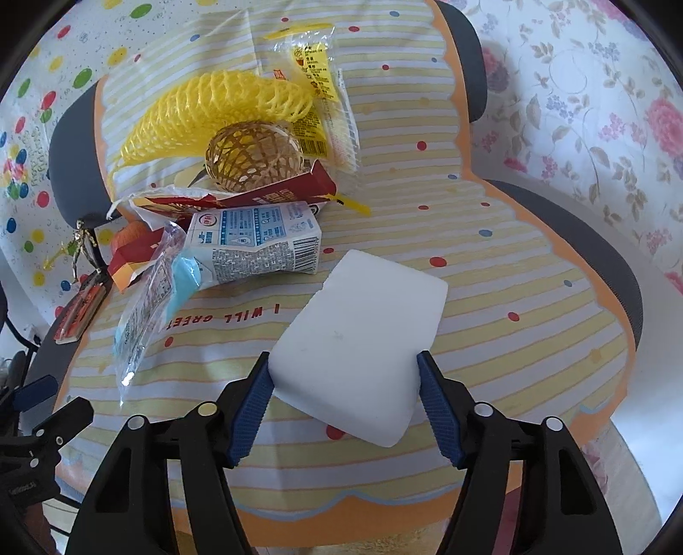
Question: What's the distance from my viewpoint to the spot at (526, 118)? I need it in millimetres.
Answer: 400 millimetres from the camera.

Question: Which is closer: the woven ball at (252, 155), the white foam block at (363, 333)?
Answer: The white foam block, by the look of it.

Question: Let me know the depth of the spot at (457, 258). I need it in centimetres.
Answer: It's 22 centimetres away.

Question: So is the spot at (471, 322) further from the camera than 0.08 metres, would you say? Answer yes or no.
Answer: Yes

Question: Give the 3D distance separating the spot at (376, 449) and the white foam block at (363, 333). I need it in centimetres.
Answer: About 6 centimetres apart.

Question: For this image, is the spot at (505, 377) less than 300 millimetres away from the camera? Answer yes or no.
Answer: Yes

